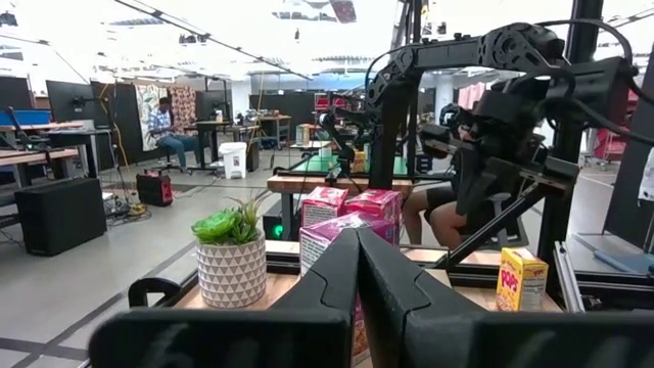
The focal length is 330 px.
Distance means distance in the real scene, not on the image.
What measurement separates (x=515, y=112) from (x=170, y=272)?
2.887 m

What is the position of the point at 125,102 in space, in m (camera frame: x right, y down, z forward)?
(-3.022, -1.243, 4.861)

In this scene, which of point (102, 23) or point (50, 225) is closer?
point (50, 225)

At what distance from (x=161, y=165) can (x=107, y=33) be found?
2230 millimetres

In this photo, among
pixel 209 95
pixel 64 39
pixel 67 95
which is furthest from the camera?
pixel 209 95

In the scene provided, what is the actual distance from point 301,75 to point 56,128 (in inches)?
133.07

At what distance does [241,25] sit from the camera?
16.959 ft

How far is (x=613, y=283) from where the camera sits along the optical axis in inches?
27.02

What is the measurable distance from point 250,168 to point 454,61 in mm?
5938

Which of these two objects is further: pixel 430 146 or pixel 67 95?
pixel 67 95

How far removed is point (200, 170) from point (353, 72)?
3.434 m

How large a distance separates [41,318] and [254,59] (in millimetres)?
4403

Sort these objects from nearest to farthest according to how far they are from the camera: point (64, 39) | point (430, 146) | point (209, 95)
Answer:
1. point (430, 146)
2. point (64, 39)
3. point (209, 95)

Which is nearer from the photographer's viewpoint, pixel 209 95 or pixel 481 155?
pixel 481 155

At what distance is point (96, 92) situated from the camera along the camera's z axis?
4254 millimetres

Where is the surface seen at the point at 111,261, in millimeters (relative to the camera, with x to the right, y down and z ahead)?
(-1916, 657, 2892)

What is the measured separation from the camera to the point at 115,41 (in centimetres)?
492.1

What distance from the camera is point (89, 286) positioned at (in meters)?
2.462

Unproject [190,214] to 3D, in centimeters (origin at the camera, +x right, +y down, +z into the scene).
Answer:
(-176.5, 35.0, 420.5)

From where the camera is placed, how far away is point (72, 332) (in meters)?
1.948

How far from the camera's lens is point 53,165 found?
352.0cm

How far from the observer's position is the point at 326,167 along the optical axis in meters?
2.244

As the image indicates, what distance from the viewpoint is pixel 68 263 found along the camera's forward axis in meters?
2.852
